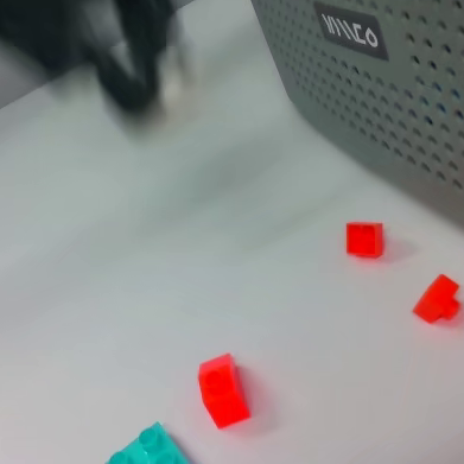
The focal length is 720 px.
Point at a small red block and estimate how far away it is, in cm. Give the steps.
Pixel: (364, 241)
Opposite edges: (347, 240), (383, 240)
Size in pixels = 383 - 347 = 36 px
True size ≈ 1.8 cm
Depth = focal length × true size / size in pixels = 720 × 1.8 / 36 = 36.0 cm
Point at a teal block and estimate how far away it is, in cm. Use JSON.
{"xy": [154, 446], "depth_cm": 31.0}
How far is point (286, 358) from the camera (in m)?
0.335
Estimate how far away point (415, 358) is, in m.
0.307
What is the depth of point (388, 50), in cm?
31.2
